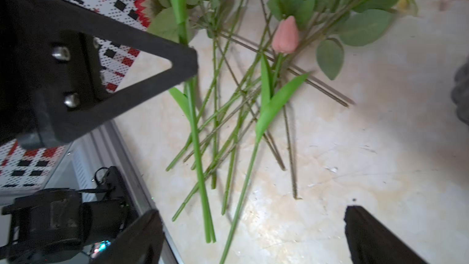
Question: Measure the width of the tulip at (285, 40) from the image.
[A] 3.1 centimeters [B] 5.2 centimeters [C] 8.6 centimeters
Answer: A

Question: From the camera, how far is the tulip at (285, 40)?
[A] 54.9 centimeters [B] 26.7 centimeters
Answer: B

